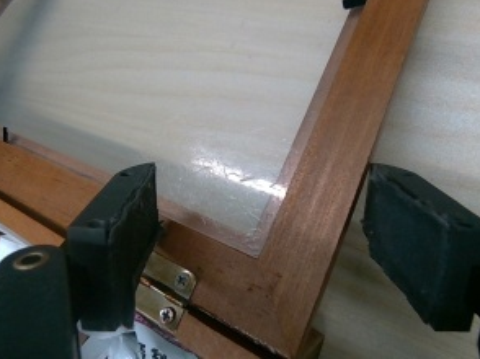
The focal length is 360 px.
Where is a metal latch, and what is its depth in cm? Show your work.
Location: (167, 281)
Endpoints: (150, 318), (177, 264)
Apparent size = sqrt((177 - 150)^2 + (318 - 264)^2) = 60 px
Actual size: about 1.6 cm
Depth = focal length * actual size / apparent size = 360 * 1.6 / 60 = 9.6 cm
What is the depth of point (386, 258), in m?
0.083
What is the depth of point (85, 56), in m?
0.217
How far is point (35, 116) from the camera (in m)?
0.221
